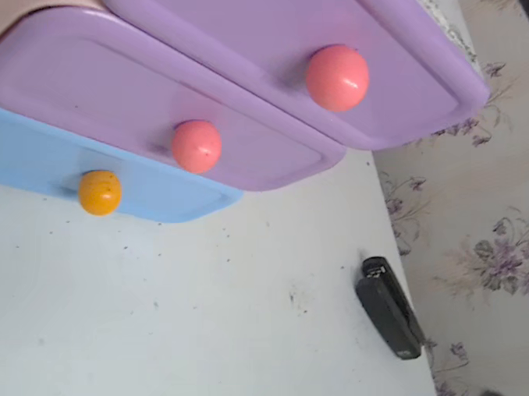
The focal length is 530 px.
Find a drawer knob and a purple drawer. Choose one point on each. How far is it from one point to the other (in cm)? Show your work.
Drawer knob: pixel (339, 68), depth ≈ 19.3 cm
Purple drawer: pixel (73, 68), depth ≈ 19.7 cm
Gap in the image plane ≈ 9.8 cm
Depth gap = 19.7 − 19.3 = 0.4 cm
Distance = √(gap in the image plane² + depth gap²) = √(9.8² + 0.4²) = 9.8 cm
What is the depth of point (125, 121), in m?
0.23
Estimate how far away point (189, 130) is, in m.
0.24
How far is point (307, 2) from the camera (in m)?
0.18
